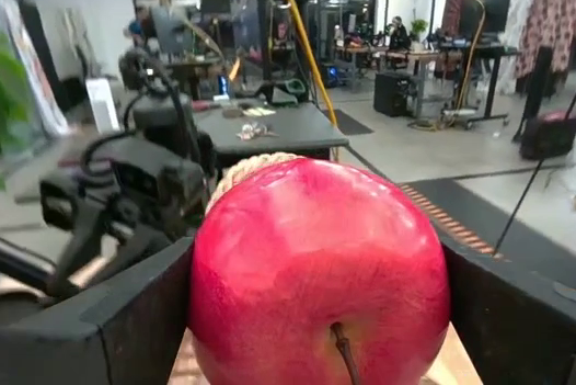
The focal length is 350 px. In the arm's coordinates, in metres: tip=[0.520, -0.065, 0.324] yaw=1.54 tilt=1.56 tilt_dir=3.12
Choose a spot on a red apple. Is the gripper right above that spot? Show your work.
Red apple: pixel (319, 257)
Spot straight below the gripper: (320, 249)
Offset right in the picture ≈ -0.002 m
Offset up in the picture ≈ -0.026 m
Picture right, in the arm's axes = (cos(yaw), sin(yaw)) = (cos(1.54), sin(1.54)) = (0.031, 1.000)
Picture up, in the arm's axes = (-sin(yaw), cos(yaw)) = (-1.000, 0.031)
Move = offset right * picture right + offset up * picture up = -0.002 * (0.031, 1.000) + (-0.026) * (-1.000, 0.031) = (0.026, -0.003) m
Target = tip + move = (0.520, -0.065) + (0.026, -0.003) = (0.546, -0.068) m
Distance to move = sqrt(0.026^2 + (-0.003)^2) = 0.026 m
Lined up (within 0.02 m)? 0.026 >= 0.02, so no
